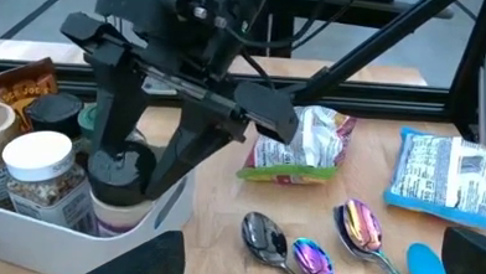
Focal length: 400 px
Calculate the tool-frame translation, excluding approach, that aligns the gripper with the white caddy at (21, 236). 19.7 cm to the left and 9.0 cm down
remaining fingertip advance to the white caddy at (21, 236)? 16.3 cm
